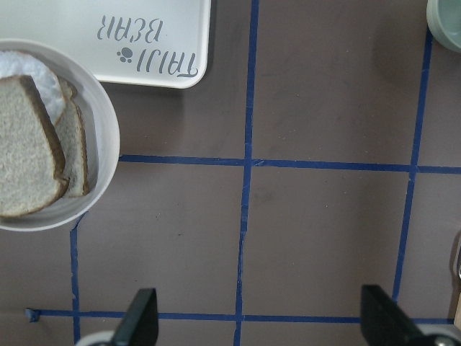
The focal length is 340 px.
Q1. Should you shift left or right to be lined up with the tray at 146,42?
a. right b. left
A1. b.

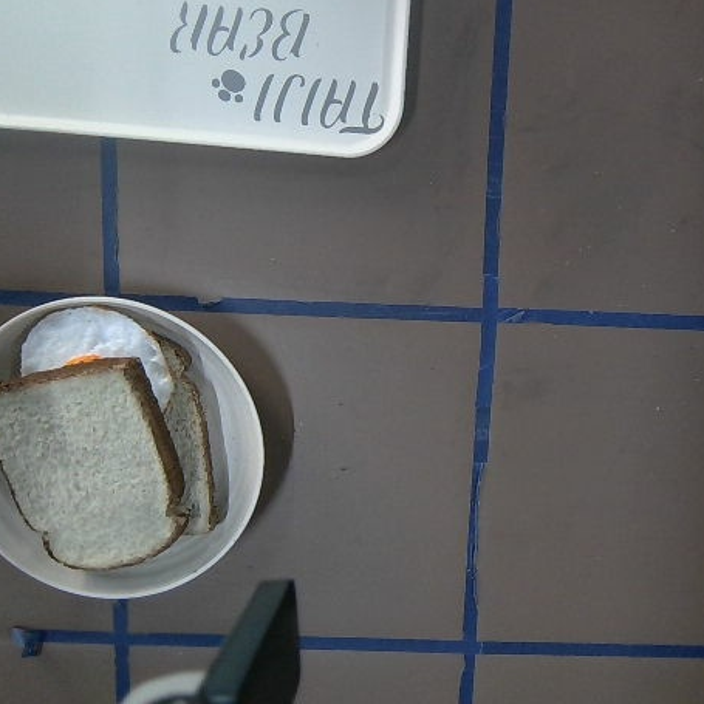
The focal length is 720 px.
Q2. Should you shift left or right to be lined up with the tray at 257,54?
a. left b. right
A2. a.

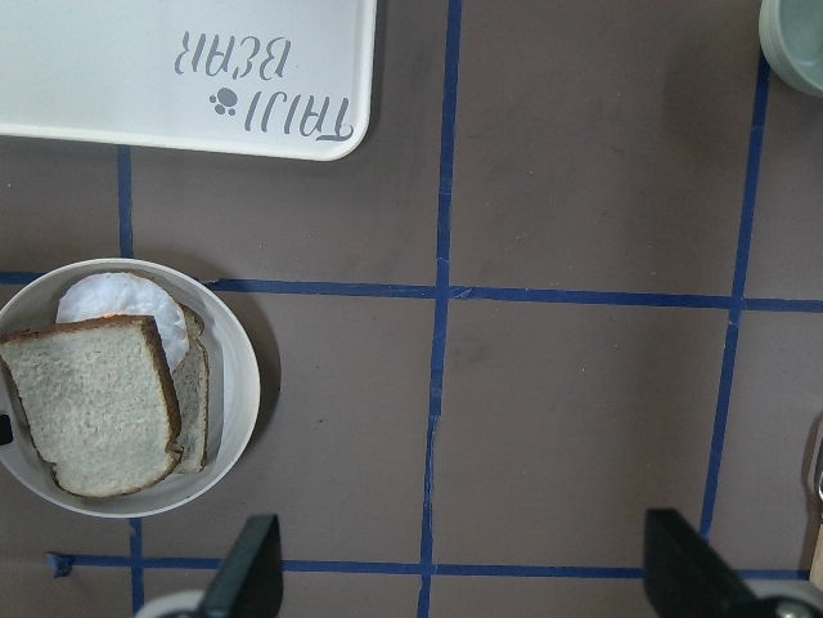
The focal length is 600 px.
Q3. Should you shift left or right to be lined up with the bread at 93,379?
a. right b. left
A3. b.

